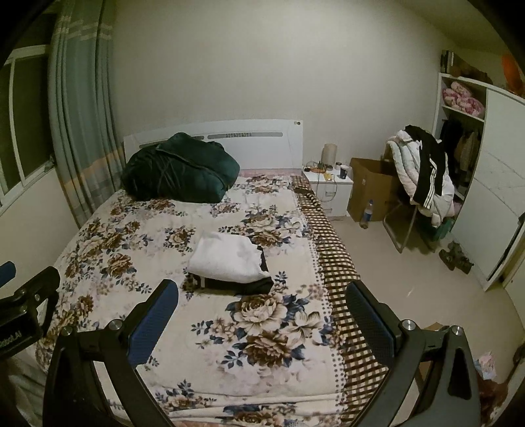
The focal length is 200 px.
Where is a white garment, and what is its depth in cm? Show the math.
Position in the image: (225, 257)
Endpoints: (194, 252), (260, 262)
Span in pixels = √((260 − 194)² + (262 − 252)²) = 67 px
Actual span ≈ 26.0 cm
Distance = focal length × actual span / span in pixels = 200 × 26.0 / 67 = 77.6 cm
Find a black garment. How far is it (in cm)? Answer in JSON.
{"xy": [430, 178], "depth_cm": 119.7}
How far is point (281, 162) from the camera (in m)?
1.847
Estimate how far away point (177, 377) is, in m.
0.466
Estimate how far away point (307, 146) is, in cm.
182.9
